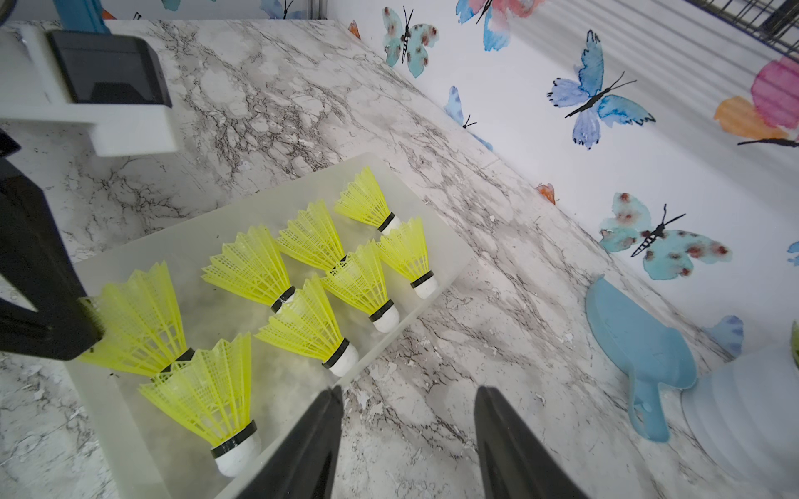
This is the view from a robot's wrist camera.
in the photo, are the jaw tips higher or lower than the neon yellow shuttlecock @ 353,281 The jaw tips are lower in the photo.
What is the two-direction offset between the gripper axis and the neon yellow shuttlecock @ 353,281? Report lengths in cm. To center the neon yellow shuttlecock @ 353,281 on the tool axis, the gripper moves 4.2 cm left and 4.4 cm down.
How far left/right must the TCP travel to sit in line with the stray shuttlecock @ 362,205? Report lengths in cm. The side offset from the fingertips to the stray shuttlecock @ 362,205 works out to 4.4 cm left.
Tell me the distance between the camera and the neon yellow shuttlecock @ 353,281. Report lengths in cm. The estimated depth of the neon yellow shuttlecock @ 353,281 from the camera is 24.0 cm.
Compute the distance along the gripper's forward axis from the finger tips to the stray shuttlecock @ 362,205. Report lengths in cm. Moving straight along its axis, the tool tip reaches the level of the stray shuttlecock @ 362,205 after 21.9 cm.
